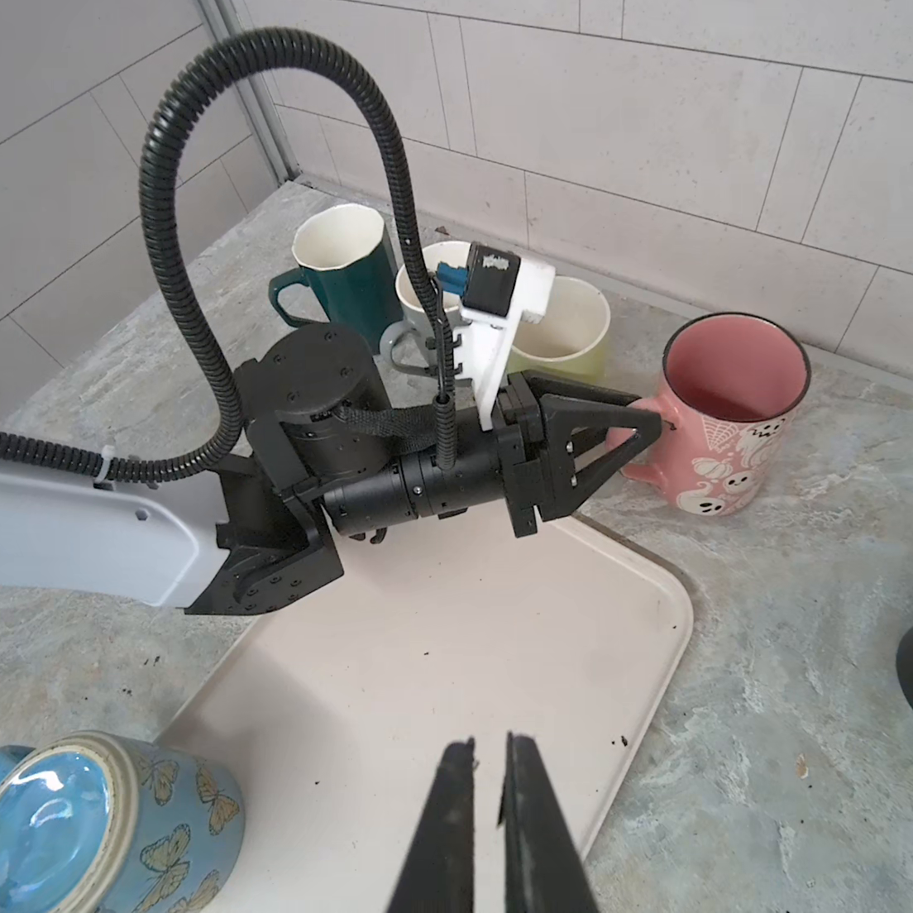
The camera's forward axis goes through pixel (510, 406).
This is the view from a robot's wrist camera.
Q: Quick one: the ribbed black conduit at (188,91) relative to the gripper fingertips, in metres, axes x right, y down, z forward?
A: (-0.074, -0.136, 0.044)
